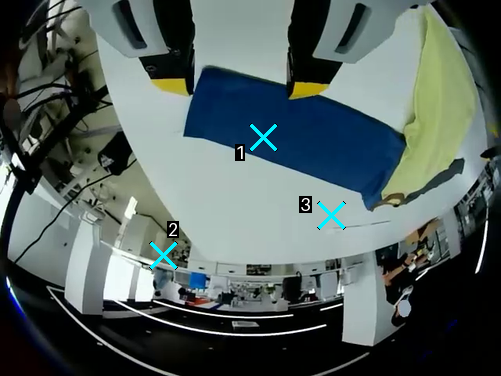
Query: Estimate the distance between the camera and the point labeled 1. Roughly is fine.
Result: Around 197 millimetres
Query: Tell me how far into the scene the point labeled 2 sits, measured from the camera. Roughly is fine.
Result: Around 2557 millimetres
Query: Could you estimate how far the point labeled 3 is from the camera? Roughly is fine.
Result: Around 366 millimetres
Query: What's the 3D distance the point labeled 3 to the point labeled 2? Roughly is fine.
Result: Around 3142 millimetres
